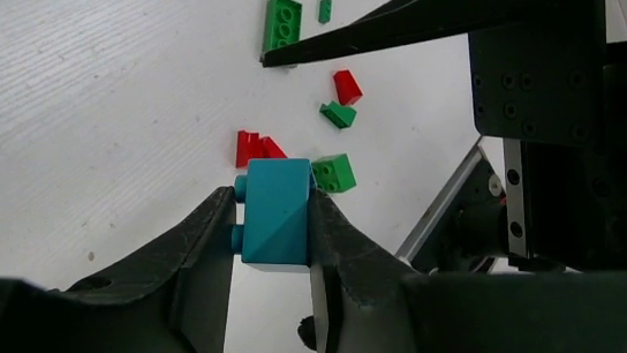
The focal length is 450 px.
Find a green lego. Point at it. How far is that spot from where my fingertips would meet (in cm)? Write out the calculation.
Where the fingertips would meet: at (269, 197), depth: about 14.9 cm
Green lego: at (333, 171), depth: about 40.7 cm
Ahead = object depth - fingertip depth = 40.7 - 14.9 = 25.8 cm
Right of the fingertips: about 4.8 cm
Down from the fingertips: about 0.4 cm
Straight-line distance = sqrt(ahead^2 + right^2 + down^2) = sqrt(25.8^2 + 4.8^2 + 0.4^2) = 26.2 cm
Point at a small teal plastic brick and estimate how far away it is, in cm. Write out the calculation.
Location: (274, 187)
Opposite edges: (269, 264), (274, 159)
Apparent size = sqrt((274 - 269)^2 + (264 - 159)^2) = 105 px
True size: about 3.1 cm
Distance = focal length * true size / apparent size = 450 * 3.1 / 105 = 13.3 cm
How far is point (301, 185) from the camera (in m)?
0.136
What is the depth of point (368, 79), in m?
0.485
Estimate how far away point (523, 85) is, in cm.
14.4
